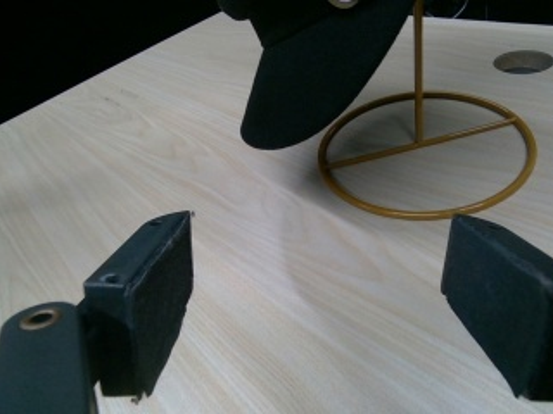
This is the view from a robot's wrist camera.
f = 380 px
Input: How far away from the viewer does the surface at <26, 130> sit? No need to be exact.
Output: Roughly 52 cm.
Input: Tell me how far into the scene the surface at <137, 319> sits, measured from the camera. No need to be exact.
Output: Roughly 7 cm from the viewpoint.
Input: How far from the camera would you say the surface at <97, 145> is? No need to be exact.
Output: Maybe 43 cm.
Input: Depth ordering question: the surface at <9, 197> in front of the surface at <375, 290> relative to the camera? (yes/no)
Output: No
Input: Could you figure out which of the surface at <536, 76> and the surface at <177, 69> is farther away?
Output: The surface at <177, 69>, I'd say.
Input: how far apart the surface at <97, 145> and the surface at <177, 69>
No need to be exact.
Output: It comes to 18 cm.
